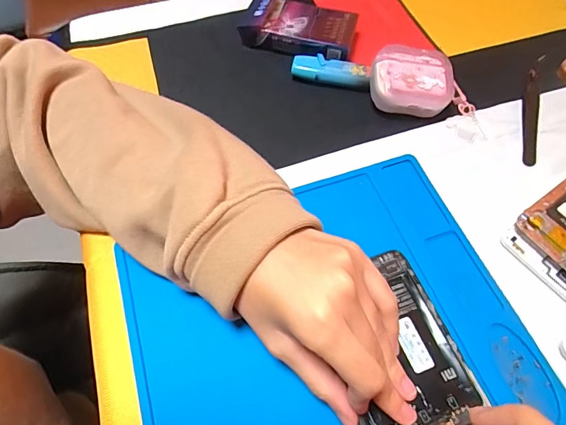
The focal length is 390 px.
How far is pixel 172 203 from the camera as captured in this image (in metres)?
0.215

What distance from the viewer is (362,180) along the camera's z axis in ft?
0.973

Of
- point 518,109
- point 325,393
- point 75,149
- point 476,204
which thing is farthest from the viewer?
point 518,109

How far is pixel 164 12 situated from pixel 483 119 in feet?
1.065

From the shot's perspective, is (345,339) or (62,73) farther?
(62,73)

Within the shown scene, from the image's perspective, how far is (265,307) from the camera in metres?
0.196

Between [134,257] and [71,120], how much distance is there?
9.9 centimetres

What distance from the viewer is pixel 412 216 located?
0.928 ft

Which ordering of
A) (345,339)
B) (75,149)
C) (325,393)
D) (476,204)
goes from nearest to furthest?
(345,339)
(325,393)
(75,149)
(476,204)

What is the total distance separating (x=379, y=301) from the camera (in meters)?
0.214

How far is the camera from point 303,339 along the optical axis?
0.583 feet

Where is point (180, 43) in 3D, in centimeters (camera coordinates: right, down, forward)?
(-10.0, -16.4, 38.3)

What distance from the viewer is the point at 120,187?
0.231m

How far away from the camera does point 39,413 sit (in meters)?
0.288

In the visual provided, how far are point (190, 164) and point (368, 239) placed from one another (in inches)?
5.31

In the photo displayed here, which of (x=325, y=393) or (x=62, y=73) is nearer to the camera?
(x=325, y=393)

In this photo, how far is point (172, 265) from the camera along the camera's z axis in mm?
217

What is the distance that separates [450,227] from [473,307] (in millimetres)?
56

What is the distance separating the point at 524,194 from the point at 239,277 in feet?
0.737

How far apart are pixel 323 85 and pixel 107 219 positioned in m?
0.210

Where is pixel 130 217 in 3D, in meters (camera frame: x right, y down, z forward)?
(-0.087, 0.003, 0.226)

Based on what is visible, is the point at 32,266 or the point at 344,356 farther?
the point at 32,266

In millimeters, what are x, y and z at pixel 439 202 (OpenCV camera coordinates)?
(114, -7, 287)
